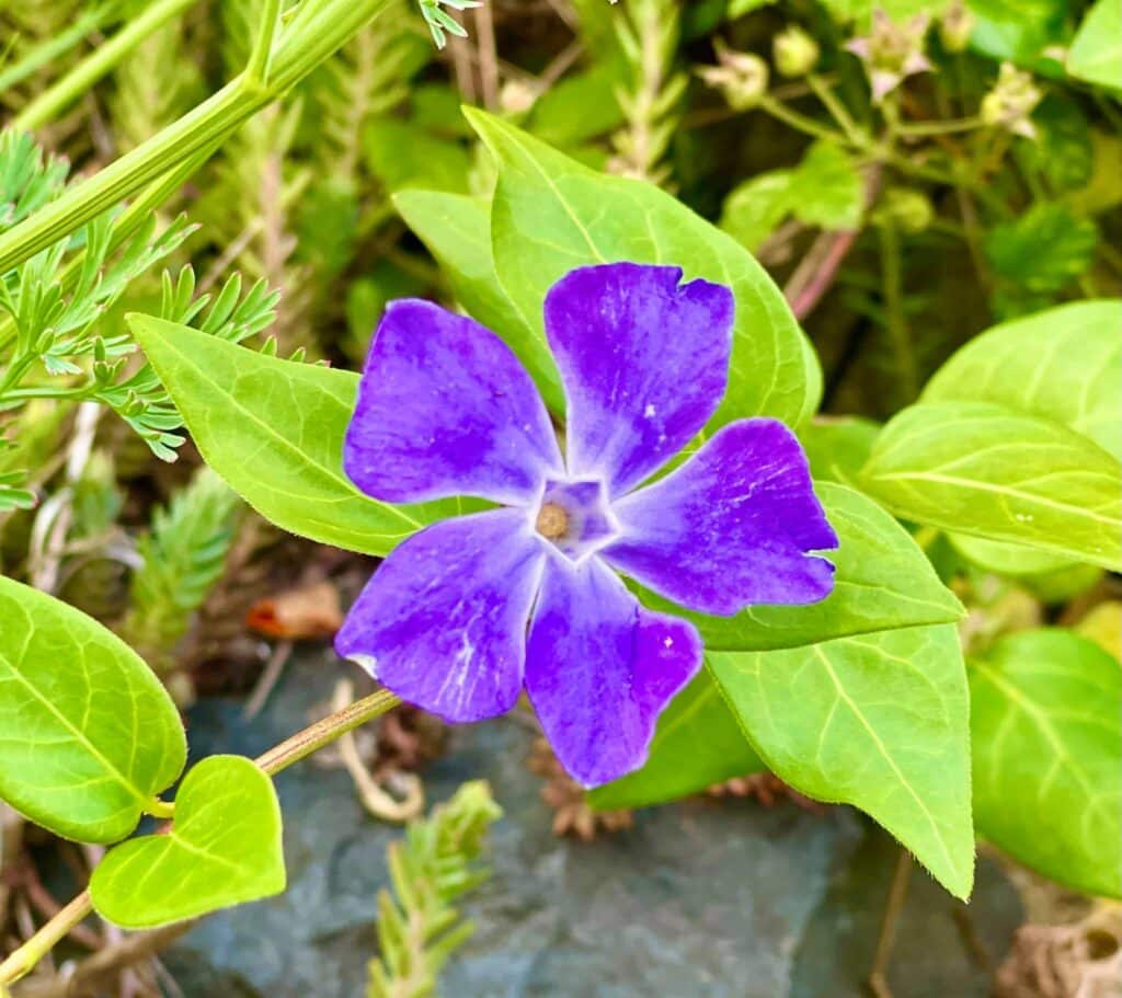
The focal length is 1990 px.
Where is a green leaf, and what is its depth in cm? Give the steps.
Location: (640, 233)
Opposite edges: (465, 112), (819, 381)
Span in the image = sqrt((819 - 465)**2 + (381 - 112)**2) = 445 px
Actual span ~ 4.4 cm
Distance from the camera = focal length * actual span / span in the image = 1990 * 4.4 / 445 = 19.7 cm
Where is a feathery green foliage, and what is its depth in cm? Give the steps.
Location: (430, 893)
Opposite edges: (389, 996), (474, 780)
Span in the image = sqrt((474 - 389)**2 + (996 - 780)**2) = 232 px
Actual span ~ 2.7 cm
Distance from the camera = focal length * actual span / span in the image = 1990 * 2.7 / 232 = 23.2 cm
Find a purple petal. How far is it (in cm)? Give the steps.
Location: (638, 365)
Opposite edges: (617, 494), (651, 268)
Span in the image = sqrt((651 - 617)**2 + (494 - 268)**2) = 229 px
Actual span ~ 2.0 cm
Distance from the camera = focal length * actual span / span in the image = 1990 * 2.0 / 229 = 17.4 cm
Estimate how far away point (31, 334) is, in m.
0.178
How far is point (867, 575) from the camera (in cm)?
17.7
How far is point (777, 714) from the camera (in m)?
0.191
